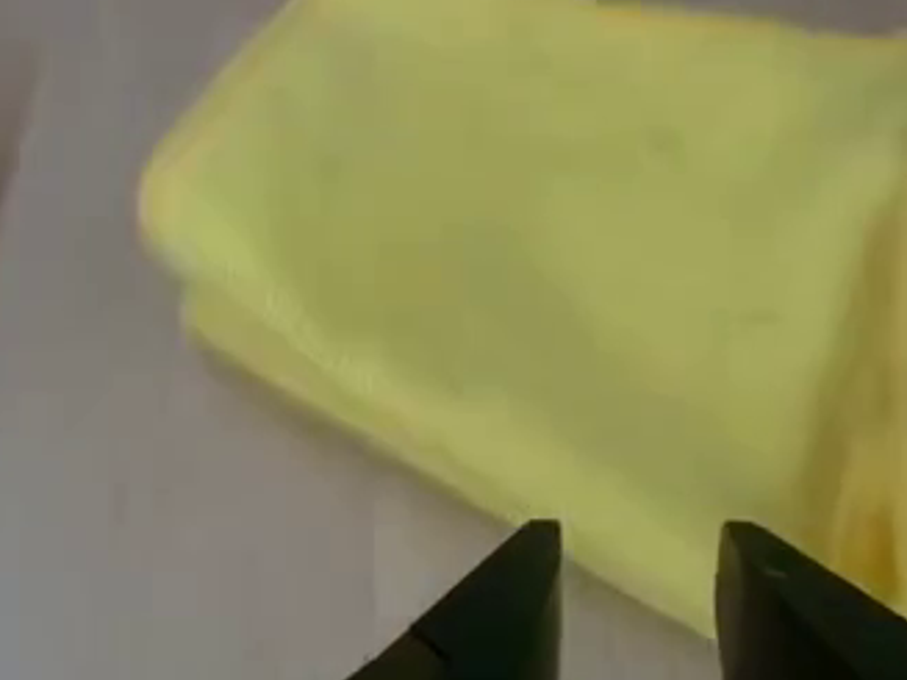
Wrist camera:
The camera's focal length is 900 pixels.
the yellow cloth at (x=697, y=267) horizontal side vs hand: right
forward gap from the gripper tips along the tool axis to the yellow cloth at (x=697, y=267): 11.8 cm
